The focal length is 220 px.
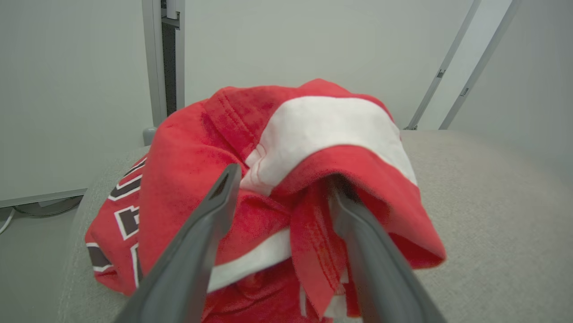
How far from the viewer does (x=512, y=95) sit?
0.698 m

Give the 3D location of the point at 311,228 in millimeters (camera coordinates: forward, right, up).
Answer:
(98, 12, -31)

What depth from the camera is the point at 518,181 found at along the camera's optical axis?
15.86 inches

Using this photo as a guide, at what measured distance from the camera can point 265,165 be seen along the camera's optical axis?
101 mm

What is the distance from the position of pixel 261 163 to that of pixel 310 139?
0.029m

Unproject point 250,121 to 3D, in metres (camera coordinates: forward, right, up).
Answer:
(0.127, -0.020, 0.023)

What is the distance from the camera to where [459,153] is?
0.458 m

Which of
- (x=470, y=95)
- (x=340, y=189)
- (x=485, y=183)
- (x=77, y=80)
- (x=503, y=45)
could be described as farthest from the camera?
(x=470, y=95)

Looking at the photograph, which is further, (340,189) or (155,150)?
(155,150)

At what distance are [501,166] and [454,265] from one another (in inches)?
15.69

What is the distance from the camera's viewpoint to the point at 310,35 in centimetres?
59.5

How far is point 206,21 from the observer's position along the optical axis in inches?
18.53

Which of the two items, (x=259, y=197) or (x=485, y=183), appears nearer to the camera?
(x=259, y=197)

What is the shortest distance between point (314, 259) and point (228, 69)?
552mm

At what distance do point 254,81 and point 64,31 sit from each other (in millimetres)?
388

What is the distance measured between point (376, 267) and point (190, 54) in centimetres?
56.4

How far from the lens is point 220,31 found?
49.3cm

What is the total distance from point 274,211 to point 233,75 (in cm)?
53.5

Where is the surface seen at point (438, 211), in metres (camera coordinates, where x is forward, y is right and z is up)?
(0.273, 0.196, -0.065)

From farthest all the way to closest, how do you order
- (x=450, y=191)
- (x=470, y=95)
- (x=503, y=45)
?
1. (x=470, y=95)
2. (x=503, y=45)
3. (x=450, y=191)

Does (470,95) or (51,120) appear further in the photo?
(470,95)

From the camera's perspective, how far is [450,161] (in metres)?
0.411

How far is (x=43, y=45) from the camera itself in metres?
0.365
